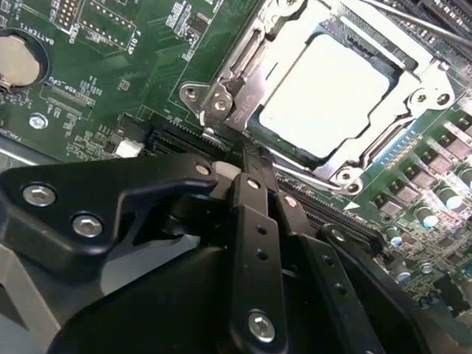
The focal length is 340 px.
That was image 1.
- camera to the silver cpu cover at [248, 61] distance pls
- 0.133 m
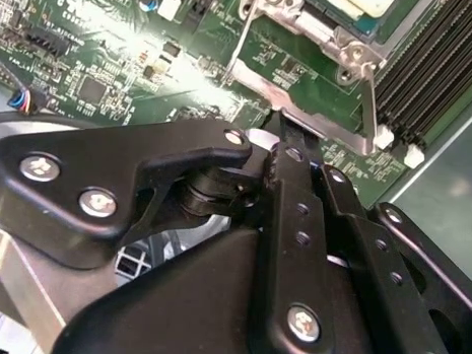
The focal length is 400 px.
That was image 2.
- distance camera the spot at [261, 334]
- 0.061 m
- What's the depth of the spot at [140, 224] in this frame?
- 0.097 m
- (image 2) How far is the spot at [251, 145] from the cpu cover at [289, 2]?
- 0.082 m
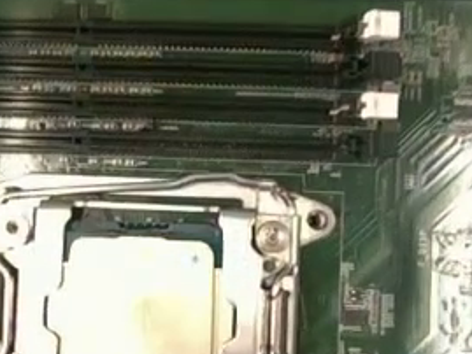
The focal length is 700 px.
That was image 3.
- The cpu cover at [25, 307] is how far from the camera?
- 0.181 m
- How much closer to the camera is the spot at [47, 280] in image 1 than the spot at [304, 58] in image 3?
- 0.128 m
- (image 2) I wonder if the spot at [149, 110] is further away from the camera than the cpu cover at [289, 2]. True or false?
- True
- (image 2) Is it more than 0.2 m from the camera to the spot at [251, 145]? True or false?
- False
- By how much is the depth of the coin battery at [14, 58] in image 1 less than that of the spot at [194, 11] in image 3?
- 0.065 m
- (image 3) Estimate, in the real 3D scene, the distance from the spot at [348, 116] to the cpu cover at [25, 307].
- 0.099 m
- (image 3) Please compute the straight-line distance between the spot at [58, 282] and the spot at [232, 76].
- 0.073 m
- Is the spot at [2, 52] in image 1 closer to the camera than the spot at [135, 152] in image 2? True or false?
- False
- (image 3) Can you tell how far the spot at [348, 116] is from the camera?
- 0.186 m
